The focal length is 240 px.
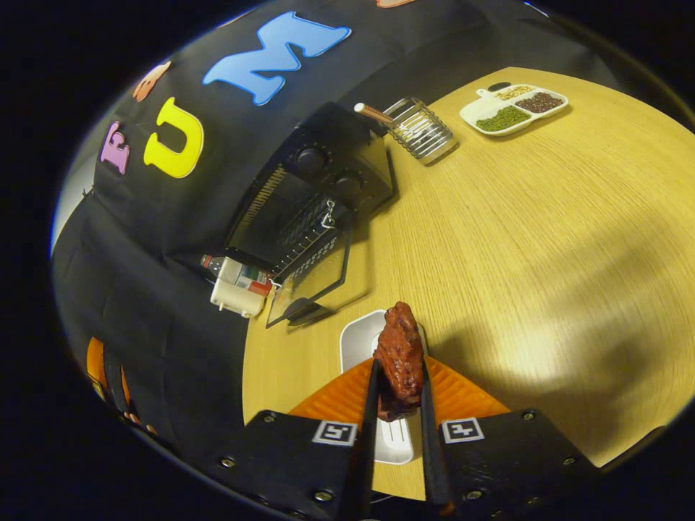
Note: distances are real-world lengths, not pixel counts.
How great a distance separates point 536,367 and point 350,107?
62.9cm

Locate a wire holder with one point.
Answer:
(421, 130)

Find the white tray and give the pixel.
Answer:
[371, 346]

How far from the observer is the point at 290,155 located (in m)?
0.253

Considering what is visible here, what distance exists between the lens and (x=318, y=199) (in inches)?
17.93

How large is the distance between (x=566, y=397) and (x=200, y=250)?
109.8 centimetres

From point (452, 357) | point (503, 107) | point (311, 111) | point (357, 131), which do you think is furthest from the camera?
point (311, 111)

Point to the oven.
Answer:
[306,202]

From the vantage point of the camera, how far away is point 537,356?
0.093 metres

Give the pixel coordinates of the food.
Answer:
(399,354)

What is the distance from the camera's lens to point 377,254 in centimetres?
29.1

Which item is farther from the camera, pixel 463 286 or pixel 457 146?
pixel 457 146

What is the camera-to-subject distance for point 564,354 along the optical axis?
7.9 centimetres

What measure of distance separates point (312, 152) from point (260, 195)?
0.386ft

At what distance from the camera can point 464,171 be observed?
0.227m

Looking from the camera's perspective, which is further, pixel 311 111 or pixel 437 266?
pixel 311 111

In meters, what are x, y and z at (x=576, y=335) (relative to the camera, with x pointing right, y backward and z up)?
(0.127, -0.077, -0.050)

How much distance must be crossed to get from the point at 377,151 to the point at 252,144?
0.429 m

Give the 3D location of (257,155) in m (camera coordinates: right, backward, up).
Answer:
(-0.284, -0.595, 0.348)

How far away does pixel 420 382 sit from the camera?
95mm

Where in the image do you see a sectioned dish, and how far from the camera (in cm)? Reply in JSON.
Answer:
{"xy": [512, 109], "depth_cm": 18.0}

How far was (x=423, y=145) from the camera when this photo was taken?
0.268 metres
